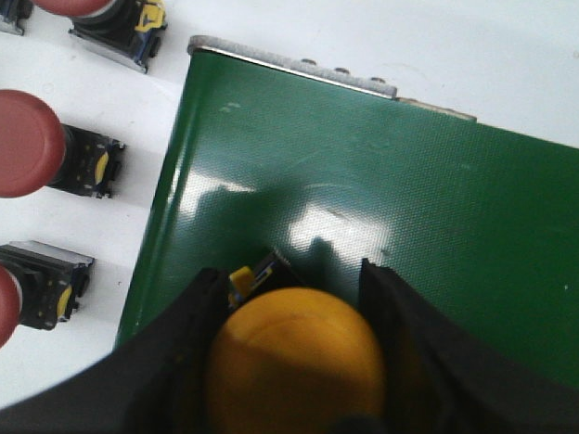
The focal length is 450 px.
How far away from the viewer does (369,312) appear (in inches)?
4.84

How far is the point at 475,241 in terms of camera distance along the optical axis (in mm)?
173

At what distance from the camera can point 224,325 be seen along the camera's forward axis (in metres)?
0.11

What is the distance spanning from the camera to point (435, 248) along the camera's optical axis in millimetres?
172

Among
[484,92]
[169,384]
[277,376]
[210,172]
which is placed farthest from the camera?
[484,92]

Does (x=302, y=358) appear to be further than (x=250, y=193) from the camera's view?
No

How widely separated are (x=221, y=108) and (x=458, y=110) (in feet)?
0.46

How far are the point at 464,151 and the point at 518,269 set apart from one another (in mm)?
49

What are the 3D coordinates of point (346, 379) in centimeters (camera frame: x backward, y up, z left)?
(-9.9, -3.4, -1.2)

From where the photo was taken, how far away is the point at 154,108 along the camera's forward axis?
0.23m

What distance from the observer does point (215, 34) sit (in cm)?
23.6

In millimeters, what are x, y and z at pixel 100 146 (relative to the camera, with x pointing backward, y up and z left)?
(-195, 30, 81)

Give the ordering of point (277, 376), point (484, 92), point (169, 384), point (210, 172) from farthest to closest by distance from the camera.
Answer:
point (484, 92) > point (210, 172) > point (277, 376) > point (169, 384)

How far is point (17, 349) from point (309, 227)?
0.17 m

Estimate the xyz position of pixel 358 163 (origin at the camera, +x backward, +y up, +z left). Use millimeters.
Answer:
(-171, 20, -26)

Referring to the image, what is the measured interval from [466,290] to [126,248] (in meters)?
0.16

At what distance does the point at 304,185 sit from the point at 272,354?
3.26 inches

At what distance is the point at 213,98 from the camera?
167 mm

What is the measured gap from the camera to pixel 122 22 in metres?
0.19

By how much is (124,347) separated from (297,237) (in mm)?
95

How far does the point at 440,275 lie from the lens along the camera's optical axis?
17.2 centimetres

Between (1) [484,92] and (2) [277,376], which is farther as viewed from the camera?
(1) [484,92]

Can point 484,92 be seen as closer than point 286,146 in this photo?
No
